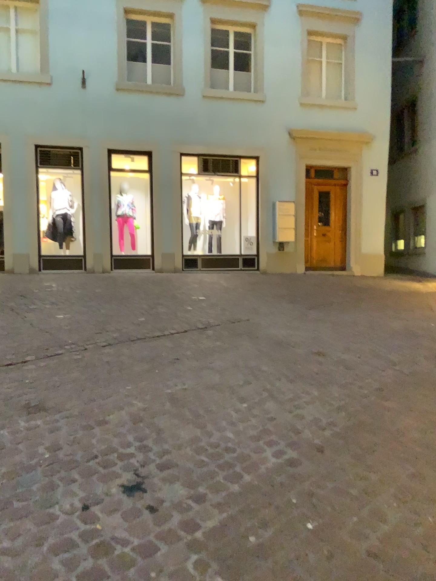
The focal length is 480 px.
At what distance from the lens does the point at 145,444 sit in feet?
8.34

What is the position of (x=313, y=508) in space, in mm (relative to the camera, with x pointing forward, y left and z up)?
(2045, -411, -958)

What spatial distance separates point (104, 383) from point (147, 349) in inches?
33.9

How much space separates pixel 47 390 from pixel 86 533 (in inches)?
61.2

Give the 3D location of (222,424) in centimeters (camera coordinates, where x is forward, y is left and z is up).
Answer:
(283, -3, -83)

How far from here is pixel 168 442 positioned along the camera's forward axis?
2578mm

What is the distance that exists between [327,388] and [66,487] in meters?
1.99

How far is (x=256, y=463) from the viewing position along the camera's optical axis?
241 cm

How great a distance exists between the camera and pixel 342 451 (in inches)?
100

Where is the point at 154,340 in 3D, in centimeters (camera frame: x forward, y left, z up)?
(453, 59, -53)

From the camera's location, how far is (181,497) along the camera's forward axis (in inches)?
83.0

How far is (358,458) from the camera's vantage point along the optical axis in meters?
2.48

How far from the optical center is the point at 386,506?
207cm

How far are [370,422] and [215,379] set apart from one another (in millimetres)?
1158

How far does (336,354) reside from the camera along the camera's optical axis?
431 centimetres

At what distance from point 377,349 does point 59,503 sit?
3308 millimetres

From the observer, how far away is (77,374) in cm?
358
